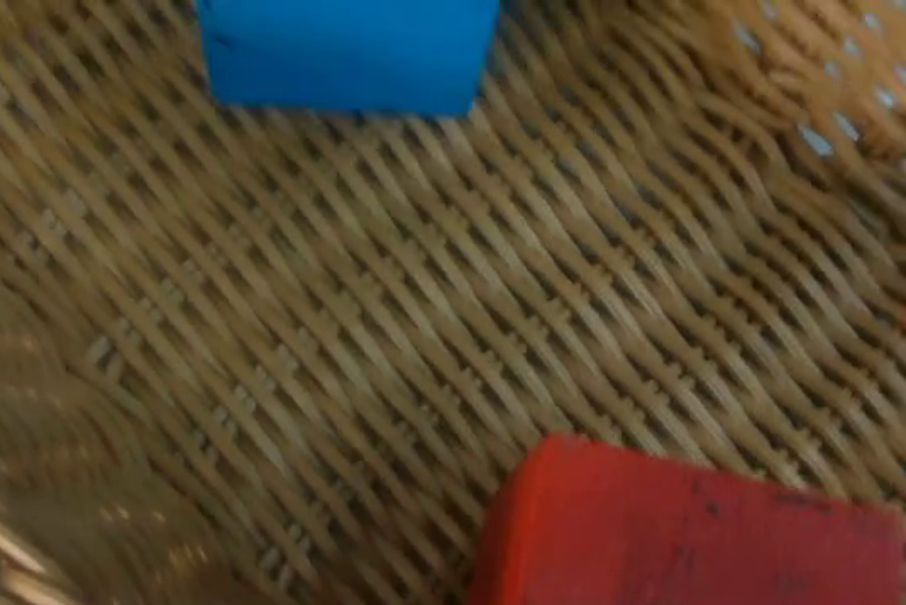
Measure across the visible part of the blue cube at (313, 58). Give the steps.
Physical size ≈ 4.9 cm
Endpoints: (204, 58), (486, 58)
Size in pixels = 486 - 204 = 282 px
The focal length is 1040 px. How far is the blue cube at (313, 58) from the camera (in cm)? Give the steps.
Depth = focal length * physical size / size in pixels = 1040 * 4.9 / 282 = 18.1 cm
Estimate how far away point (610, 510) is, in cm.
13.3
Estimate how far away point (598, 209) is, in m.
0.20
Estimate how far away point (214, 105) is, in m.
0.20
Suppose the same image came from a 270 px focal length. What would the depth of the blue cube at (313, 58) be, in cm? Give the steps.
Depth = focal length * physical size / size in pixels = 270 * 4.9 / 282 = 4.7 cm
